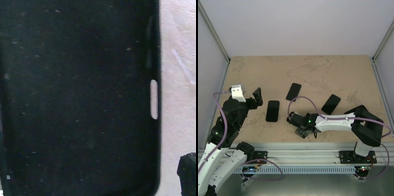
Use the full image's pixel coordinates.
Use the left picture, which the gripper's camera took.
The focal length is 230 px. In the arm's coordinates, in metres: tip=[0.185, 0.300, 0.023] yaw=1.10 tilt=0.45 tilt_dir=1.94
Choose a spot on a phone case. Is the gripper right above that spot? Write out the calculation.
Phone case: at (70, 82)
Where the gripper would land: (70, 153)
Offset right in the picture ≈ 0.000 m
Offset up in the picture ≈ 0.035 m
Picture right, in the arm's axes = (cos(yaw), sin(yaw)) = (cos(1.10), sin(1.10)) = (0.454, 0.891)
Picture up, in the arm's axes = (-sin(yaw), cos(yaw)) = (-0.891, 0.454)
Move = offset right × picture right + offset up × picture up = 0.000 × (0.454, 0.891) + 0.035 × (-0.891, 0.454) = (-0.031, 0.016) m
Goal = tip + move = (0.185, 0.300) + (-0.031, 0.016) = (0.154, 0.316) m
Distance to move = √((-0.031)² + 0.016²) = 0.035 m
Lined up (within 0.02 m)? 0.035 ≥ 0.02, so no
